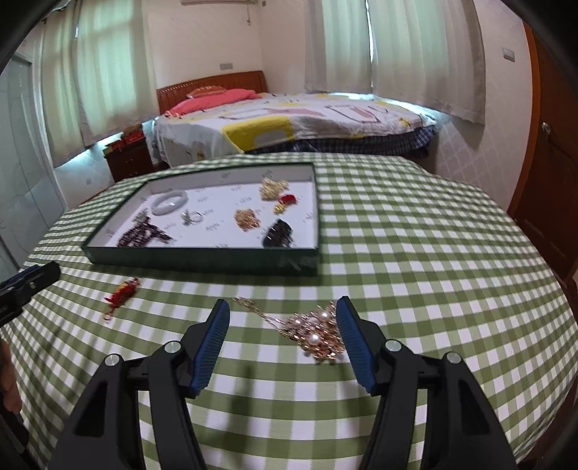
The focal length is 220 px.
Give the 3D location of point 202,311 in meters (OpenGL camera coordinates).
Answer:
(-0.070, -0.056, -0.185)

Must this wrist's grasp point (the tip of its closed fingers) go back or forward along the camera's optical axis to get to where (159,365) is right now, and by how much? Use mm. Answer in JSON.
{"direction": "back", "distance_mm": 70}

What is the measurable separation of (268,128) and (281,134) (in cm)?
4.7

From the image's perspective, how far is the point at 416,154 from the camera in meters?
1.25

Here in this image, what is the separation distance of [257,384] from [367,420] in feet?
0.27

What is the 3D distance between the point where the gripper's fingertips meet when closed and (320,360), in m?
0.05

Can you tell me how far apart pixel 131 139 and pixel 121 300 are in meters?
2.21

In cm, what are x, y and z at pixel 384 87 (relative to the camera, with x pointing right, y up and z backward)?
(77.6, 120.9, -119.6)

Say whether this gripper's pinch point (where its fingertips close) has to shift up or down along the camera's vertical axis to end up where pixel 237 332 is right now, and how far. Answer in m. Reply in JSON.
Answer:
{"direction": "down", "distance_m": 0.031}

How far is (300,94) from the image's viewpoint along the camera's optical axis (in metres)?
1.82

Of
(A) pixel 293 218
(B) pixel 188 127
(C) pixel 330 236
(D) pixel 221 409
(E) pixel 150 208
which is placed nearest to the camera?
(D) pixel 221 409

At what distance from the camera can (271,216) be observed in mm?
286

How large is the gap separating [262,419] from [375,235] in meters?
0.22

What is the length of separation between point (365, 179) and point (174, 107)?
2307mm

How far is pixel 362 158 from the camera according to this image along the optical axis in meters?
0.50

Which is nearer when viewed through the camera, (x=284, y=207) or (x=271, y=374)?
(x=271, y=374)

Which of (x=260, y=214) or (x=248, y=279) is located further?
(x=260, y=214)

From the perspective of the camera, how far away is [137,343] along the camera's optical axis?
0.516 ft

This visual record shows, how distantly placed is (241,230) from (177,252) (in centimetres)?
8.9

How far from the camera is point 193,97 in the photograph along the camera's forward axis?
69.08 inches

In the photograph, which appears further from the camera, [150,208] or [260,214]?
[150,208]

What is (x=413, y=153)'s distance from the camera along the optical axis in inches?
49.08

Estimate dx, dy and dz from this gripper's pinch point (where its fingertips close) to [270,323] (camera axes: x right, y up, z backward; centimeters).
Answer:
(-1.0, -2.4, -4.3)

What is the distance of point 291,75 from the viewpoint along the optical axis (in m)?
1.95

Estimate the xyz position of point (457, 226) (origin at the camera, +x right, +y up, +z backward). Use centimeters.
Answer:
(25.7, 3.3, -24.7)

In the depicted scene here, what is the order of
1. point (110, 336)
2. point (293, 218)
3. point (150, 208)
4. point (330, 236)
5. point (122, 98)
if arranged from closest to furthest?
point (110, 336)
point (330, 236)
point (293, 218)
point (150, 208)
point (122, 98)

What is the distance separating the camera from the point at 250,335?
0.542ft
